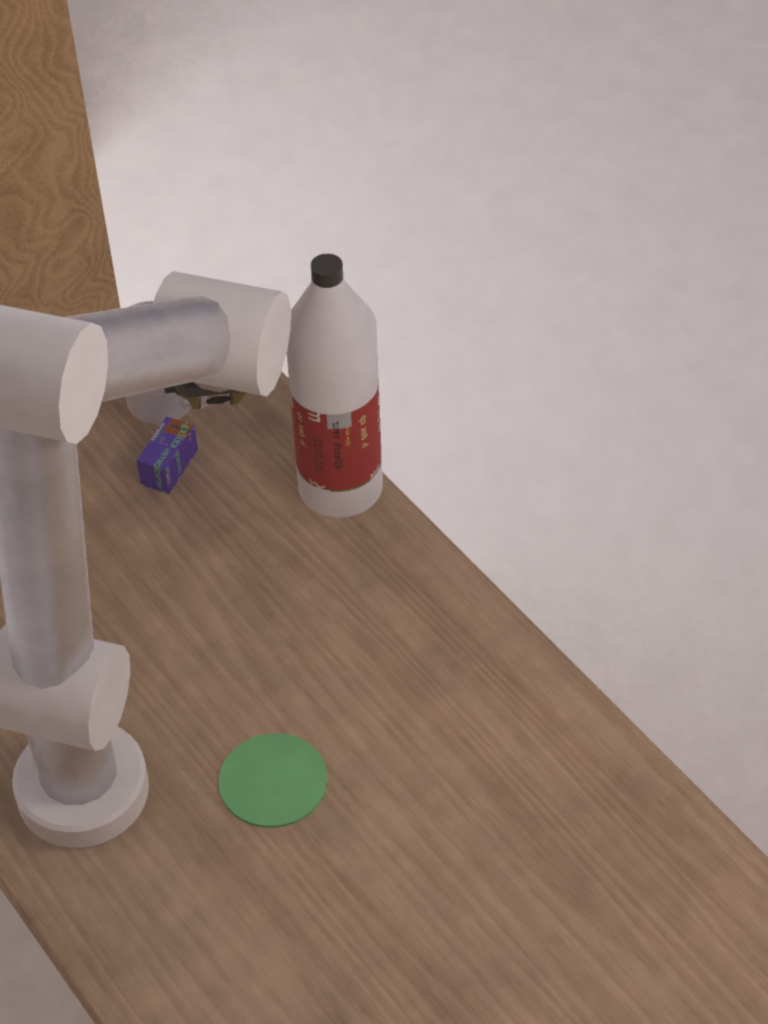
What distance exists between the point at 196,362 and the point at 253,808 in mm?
433

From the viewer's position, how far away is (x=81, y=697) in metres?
1.642

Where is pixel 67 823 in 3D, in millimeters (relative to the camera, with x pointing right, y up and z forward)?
(-282, -278, 1765)

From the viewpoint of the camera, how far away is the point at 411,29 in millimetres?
3606

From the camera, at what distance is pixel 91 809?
1774 mm

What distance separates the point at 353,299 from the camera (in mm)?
1851

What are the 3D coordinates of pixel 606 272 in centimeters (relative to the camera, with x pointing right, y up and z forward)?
(35.8, 38.5, 317.9)

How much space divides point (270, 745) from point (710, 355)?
1426 millimetres

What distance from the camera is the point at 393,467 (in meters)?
2.921

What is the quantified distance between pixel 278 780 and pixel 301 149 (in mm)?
1795

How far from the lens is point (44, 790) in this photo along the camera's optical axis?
178.7 cm

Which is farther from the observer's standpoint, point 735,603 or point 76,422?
point 735,603

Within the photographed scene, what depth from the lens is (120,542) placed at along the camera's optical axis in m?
2.019

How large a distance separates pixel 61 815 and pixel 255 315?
48.4 centimetres

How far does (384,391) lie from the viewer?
3.022 metres

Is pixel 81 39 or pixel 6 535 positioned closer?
pixel 6 535

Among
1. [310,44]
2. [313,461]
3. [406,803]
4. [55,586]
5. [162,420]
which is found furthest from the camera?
[310,44]
